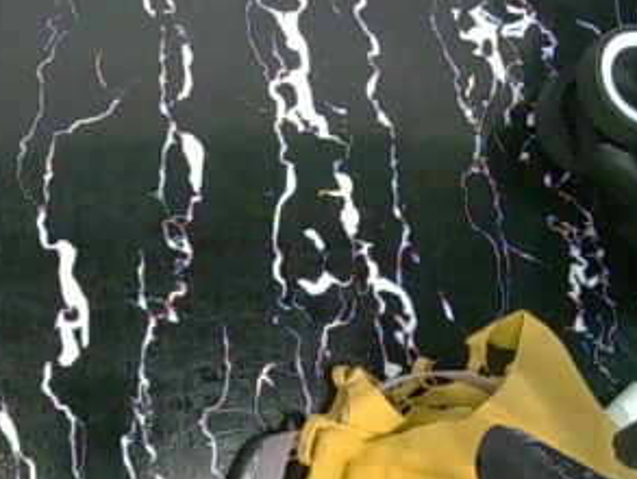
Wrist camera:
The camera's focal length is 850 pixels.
Estimate, in the real 3D scene, the distance from pixel (303, 35) to pixel (268, 340). about 5.7 inches
Estimate the distance between the camera and pixel (268, 340). about 14.4 inches
How much distance separates the camera from pixel (396, 318)? about 15.1 inches
Need depth of pixel (225, 75) from the camera. about 15.4 inches
Could you figure out which of pixel (81, 375) and pixel (303, 35) is farther away? pixel (303, 35)
Please tell me the depth of pixel (238, 22) as seen from the camera. about 15.7 inches
